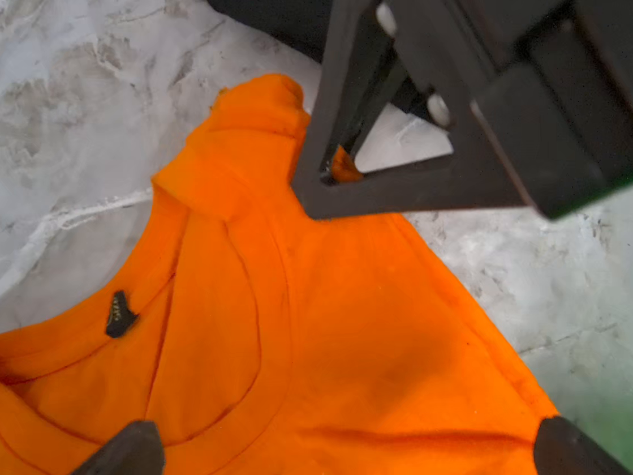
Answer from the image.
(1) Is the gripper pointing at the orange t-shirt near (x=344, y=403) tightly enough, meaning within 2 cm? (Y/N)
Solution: N.
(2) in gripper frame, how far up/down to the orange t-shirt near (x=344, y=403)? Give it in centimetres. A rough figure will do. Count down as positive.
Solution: 5
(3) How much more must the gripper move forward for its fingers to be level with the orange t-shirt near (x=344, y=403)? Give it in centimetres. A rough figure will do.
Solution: 5
